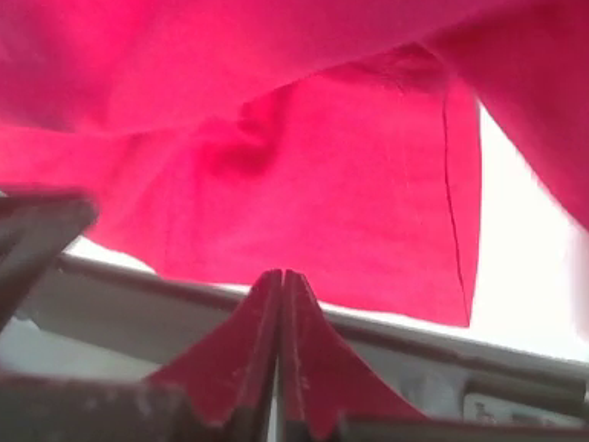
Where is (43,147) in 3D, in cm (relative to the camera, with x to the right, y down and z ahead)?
(-13.6, -3.9, 31.4)

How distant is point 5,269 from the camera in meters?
0.22

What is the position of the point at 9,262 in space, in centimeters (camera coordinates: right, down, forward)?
(-11.0, 1.6, 22.3)

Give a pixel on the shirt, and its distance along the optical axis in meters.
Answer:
[302, 185], 0.273 meters

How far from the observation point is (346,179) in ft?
0.87

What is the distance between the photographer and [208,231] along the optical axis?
12.75 inches

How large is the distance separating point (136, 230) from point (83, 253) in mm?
85

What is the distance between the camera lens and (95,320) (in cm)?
47.2

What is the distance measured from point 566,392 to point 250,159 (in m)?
0.23

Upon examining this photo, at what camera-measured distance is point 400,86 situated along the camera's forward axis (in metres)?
0.22

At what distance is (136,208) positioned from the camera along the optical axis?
0.33 metres

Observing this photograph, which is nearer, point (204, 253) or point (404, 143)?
point (404, 143)

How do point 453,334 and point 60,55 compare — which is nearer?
point 60,55

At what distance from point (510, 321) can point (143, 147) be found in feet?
0.70

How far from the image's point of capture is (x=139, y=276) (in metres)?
0.40

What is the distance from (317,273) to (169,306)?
145 millimetres

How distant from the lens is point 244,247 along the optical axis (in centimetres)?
32.1

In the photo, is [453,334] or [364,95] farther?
[453,334]
